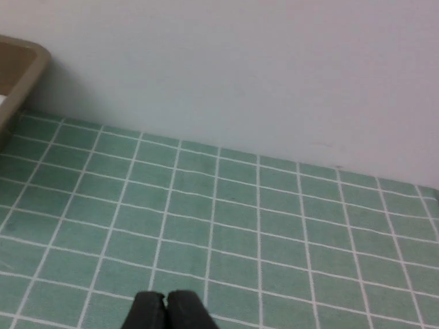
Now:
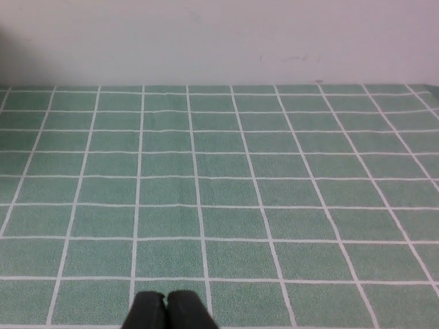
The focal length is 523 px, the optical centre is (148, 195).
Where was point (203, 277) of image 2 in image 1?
out of view
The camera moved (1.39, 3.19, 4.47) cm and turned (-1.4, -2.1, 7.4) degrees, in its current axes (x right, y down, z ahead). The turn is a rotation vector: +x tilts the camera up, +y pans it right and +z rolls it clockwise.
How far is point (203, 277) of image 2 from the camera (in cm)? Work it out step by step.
Match in image 1: out of view, so can't triangulate
Estimated depth ≈ 34.0 cm
